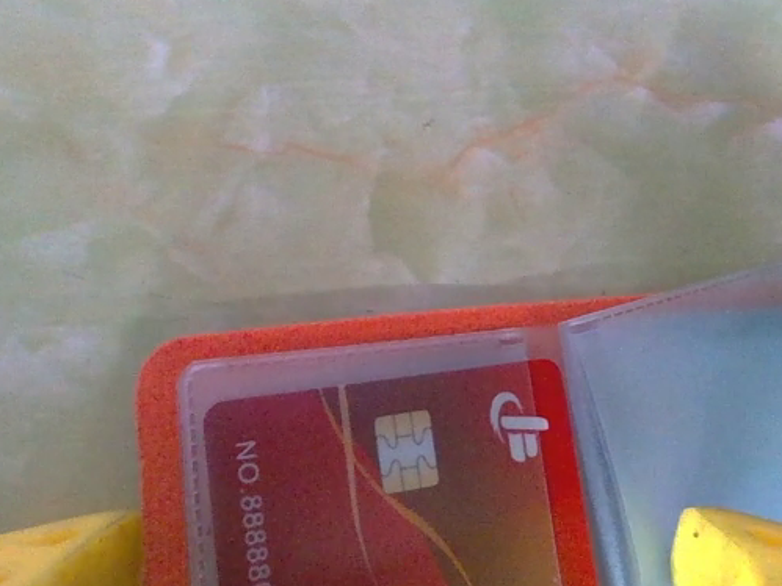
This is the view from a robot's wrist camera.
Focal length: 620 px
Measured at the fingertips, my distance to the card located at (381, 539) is 0.9 cm.
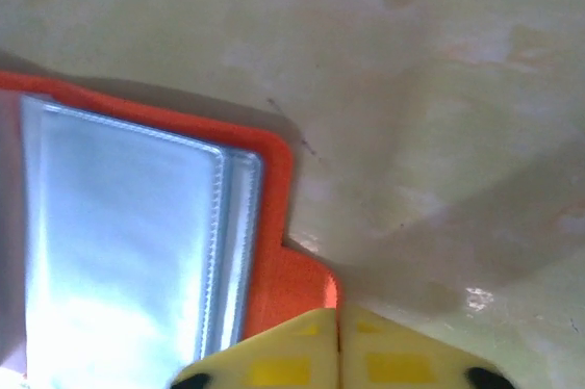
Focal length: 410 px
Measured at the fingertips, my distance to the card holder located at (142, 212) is 5.9 cm.
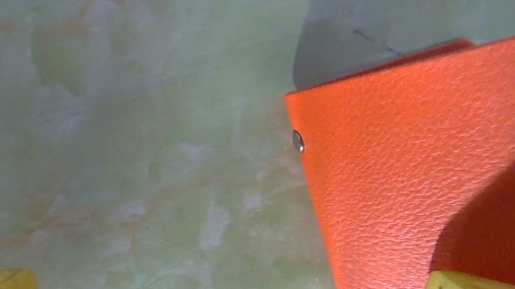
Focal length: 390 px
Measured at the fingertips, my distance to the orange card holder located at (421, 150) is 5.2 cm.
